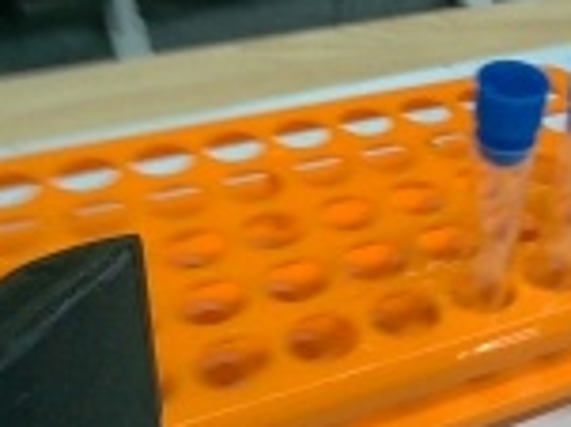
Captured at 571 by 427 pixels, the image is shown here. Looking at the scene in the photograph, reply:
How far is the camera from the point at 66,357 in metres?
0.08

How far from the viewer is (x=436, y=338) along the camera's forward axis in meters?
0.20

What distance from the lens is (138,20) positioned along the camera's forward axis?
1772 mm

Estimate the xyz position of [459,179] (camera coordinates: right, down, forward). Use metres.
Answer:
(0.056, -0.011, 0.260)

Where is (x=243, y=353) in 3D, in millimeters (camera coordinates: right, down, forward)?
(-9, 34, 208)

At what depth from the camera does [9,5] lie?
161.5 centimetres

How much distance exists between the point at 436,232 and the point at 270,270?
0.05 metres

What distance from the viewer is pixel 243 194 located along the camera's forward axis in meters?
0.27

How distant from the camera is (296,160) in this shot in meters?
0.27

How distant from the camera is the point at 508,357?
20.9cm

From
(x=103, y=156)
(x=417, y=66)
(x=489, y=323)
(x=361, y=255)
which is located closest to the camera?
(x=489, y=323)

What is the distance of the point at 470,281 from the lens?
213mm

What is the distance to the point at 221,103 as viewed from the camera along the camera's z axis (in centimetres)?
43.0

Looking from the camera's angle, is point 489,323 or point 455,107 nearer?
point 489,323

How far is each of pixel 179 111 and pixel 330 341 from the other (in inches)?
9.35

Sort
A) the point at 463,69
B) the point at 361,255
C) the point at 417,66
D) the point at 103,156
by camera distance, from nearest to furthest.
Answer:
the point at 361,255, the point at 103,156, the point at 463,69, the point at 417,66

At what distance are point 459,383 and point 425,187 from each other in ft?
0.23

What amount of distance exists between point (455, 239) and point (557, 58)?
221 millimetres

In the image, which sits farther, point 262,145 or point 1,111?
point 1,111

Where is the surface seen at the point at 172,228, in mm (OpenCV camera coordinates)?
(-30, 5, 247)

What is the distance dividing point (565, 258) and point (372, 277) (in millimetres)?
53

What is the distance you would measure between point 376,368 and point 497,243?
0.04 metres
